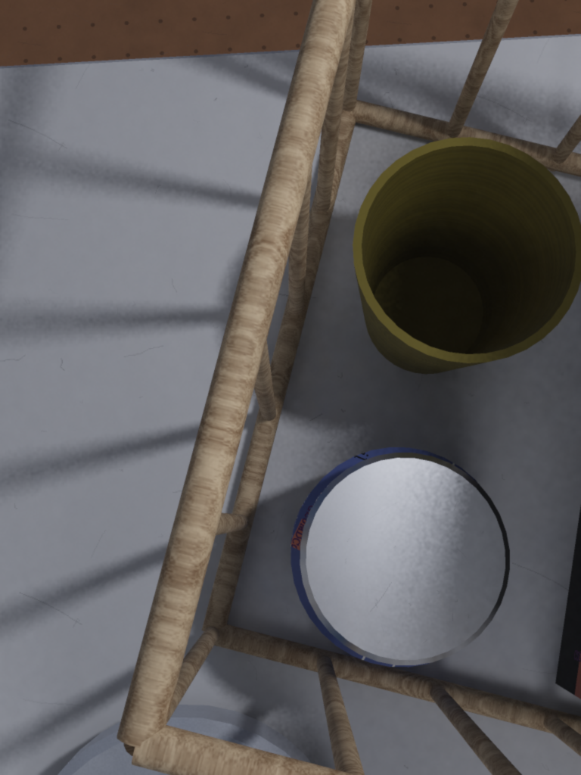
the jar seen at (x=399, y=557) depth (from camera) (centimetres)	34
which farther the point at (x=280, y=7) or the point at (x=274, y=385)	point at (x=280, y=7)
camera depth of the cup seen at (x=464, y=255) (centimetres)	43
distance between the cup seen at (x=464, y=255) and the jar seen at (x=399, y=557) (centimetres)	15
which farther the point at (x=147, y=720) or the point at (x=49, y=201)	point at (x=49, y=201)
